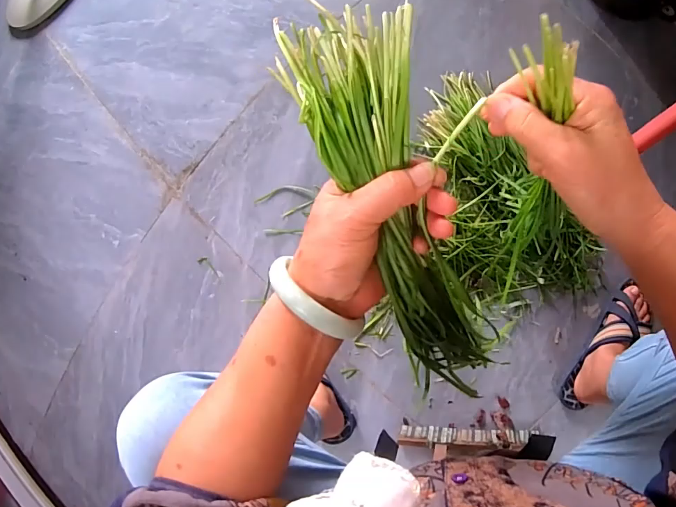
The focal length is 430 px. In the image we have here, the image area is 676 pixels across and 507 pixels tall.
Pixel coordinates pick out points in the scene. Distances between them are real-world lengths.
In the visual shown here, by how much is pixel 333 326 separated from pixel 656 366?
328mm

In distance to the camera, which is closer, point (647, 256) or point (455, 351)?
point (647, 256)

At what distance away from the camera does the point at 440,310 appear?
310 mm

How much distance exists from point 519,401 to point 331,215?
1.969ft

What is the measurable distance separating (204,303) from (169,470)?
543mm

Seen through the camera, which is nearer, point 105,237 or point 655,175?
point 655,175

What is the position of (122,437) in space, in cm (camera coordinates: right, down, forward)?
(-19.0, 15.2, 31.0)

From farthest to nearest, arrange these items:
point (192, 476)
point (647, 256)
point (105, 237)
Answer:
1. point (105, 237)
2. point (192, 476)
3. point (647, 256)

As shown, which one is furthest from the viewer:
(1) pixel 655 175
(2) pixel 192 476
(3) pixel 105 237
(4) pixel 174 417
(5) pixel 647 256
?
(3) pixel 105 237

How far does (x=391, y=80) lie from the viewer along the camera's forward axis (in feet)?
0.802

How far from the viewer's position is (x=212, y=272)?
0.776m

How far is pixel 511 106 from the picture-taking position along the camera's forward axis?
0.226 metres

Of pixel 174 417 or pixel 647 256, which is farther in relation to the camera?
pixel 174 417

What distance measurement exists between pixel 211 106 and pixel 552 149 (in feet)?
2.330

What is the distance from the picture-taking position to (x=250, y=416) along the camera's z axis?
0.857 ft

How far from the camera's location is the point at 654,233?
198 mm

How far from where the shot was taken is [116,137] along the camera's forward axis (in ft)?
2.651

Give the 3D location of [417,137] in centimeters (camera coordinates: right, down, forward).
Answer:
(13.2, -20.0, 70.6)

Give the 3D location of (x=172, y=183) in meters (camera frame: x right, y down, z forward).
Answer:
(-0.327, -0.140, 0.791)

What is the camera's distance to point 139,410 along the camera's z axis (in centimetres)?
31.8

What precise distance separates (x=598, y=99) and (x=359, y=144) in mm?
146

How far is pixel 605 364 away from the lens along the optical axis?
555 millimetres

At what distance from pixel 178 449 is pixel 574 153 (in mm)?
309
